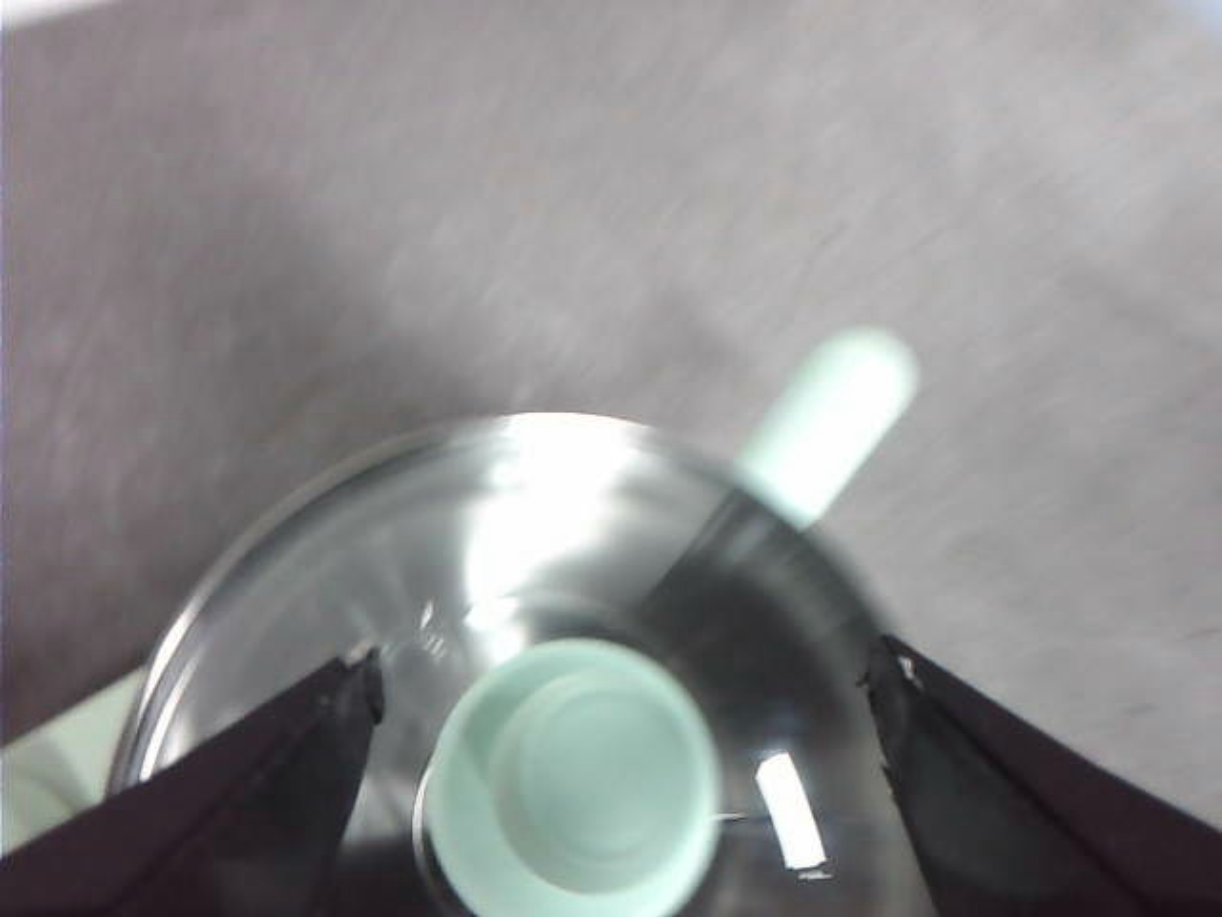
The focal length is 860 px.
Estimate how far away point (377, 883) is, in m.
0.174
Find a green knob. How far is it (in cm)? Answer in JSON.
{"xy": [569, 776], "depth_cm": 13.3}
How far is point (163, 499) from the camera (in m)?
0.316
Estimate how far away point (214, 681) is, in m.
0.168
